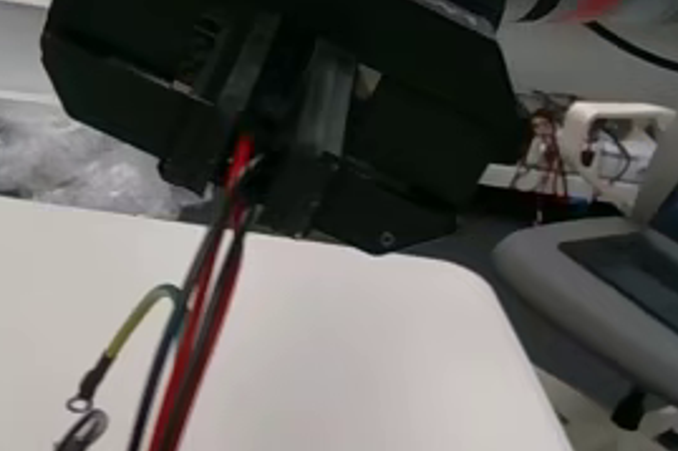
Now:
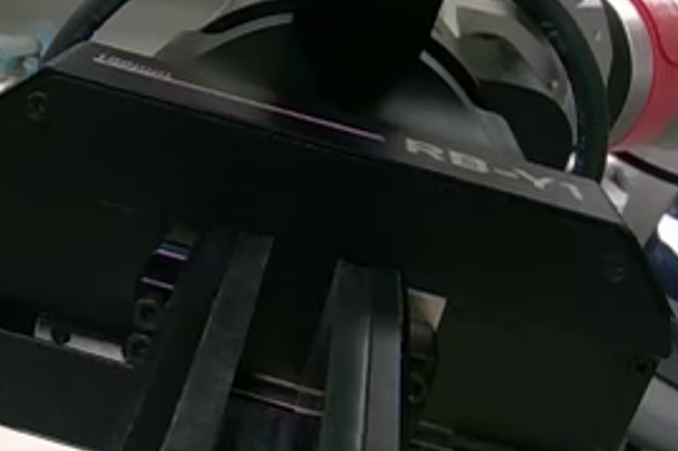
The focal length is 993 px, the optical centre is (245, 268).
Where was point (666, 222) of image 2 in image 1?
out of view
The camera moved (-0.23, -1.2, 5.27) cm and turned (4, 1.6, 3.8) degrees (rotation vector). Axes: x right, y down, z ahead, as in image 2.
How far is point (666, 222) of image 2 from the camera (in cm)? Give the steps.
Same point in image 1: out of view, so can't triangulate
Depth ~ 175.1 cm
